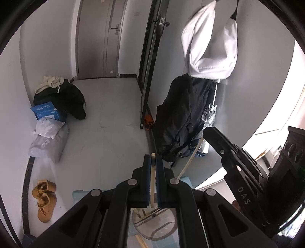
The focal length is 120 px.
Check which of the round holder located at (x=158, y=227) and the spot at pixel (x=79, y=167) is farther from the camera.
That's the spot at pixel (x=79, y=167).
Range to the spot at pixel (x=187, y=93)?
Estimated at 38.6 cm.
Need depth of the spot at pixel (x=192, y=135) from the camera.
I'd estimate 46.0 cm.
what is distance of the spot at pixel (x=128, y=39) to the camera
It's about 161.4 cm away.
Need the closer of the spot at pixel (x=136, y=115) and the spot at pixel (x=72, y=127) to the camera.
The spot at pixel (x=72, y=127) is closer to the camera.
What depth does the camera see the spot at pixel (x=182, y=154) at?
Estimated at 51.1 cm.
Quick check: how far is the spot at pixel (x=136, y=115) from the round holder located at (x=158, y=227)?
Looks like 120.3 cm.
